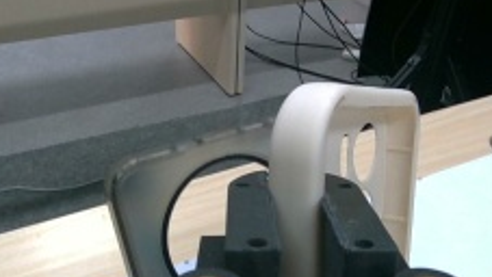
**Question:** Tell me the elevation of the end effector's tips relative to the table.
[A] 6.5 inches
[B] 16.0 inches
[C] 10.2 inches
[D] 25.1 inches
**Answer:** A

